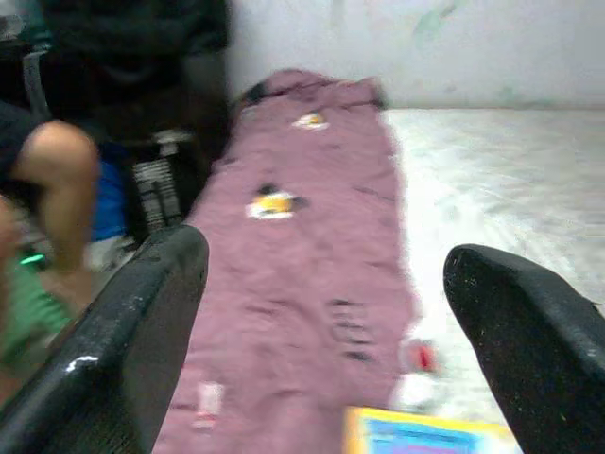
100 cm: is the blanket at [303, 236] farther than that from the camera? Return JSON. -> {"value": false}
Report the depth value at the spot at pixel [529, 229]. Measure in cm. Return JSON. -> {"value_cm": 68.9}
